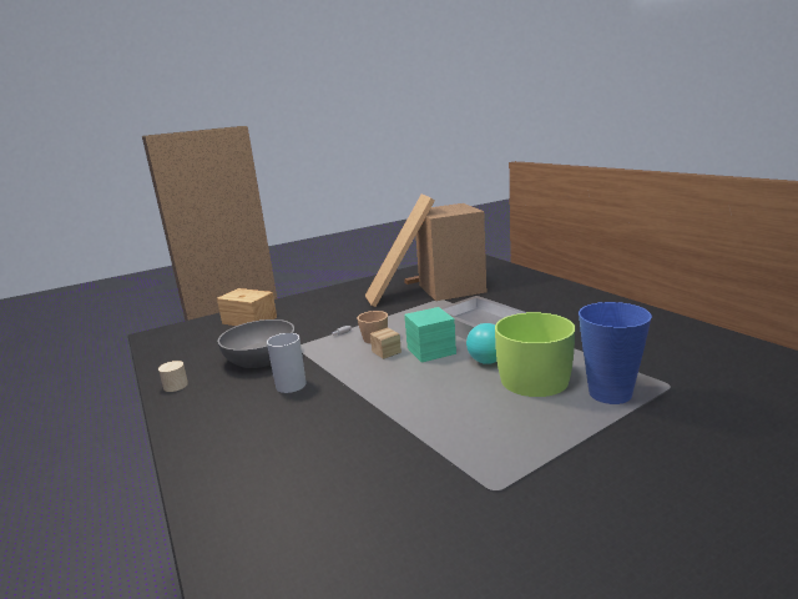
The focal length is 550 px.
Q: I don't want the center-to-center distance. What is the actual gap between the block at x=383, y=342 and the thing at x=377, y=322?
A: approx. 1.6 cm
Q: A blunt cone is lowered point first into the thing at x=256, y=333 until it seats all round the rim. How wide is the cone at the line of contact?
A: approx. 11.1 cm
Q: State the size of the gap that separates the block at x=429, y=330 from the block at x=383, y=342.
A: approx. 1.4 cm
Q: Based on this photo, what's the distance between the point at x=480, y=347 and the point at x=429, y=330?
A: approx. 8.0 cm
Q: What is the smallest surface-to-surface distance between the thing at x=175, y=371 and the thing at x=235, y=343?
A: approx. 5.5 cm
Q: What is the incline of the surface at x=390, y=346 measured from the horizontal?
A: approx. 90°
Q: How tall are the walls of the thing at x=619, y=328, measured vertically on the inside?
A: approx. 9.8 cm
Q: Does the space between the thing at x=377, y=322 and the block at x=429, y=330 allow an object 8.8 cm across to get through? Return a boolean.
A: false
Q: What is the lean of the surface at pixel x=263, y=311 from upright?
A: approx. 0°
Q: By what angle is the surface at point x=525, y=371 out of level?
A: approx. 86°
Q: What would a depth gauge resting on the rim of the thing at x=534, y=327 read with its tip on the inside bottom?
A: approx. 7.1 cm
